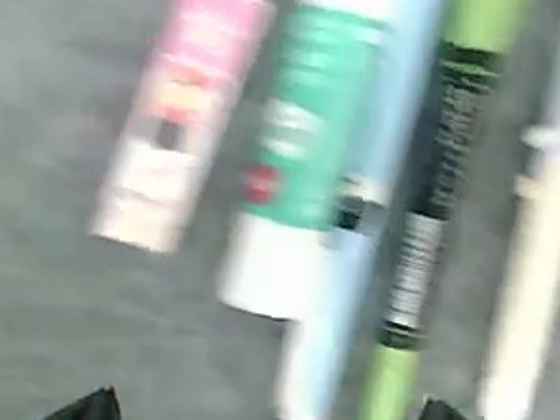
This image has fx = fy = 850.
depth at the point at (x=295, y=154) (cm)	19.6
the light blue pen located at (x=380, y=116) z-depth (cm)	20.7
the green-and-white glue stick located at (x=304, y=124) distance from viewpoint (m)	0.195
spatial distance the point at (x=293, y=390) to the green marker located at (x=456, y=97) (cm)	8.3
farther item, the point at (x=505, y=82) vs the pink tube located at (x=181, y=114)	point at (x=505, y=82)
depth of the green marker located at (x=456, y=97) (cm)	21.5
